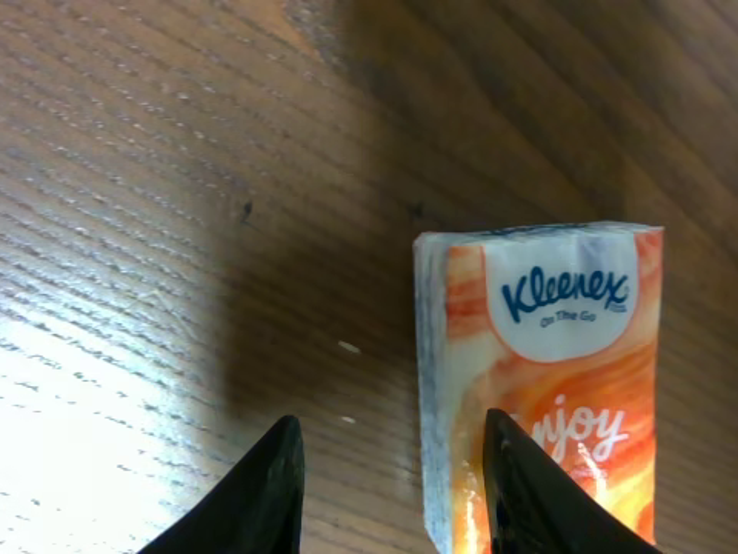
Is the packet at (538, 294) left or right of the gripper, and by how much? Use centimetres. Use a full sentence.
Compared with the fingertips, the packet sits off to the side by 3.1 cm to the right.
What distance along the pointing axis separates the jaws from the packet? Use centimetres. Use a full sentence.
Measured along the approach axis, the fingertips are short of the packet by 1.6 cm.
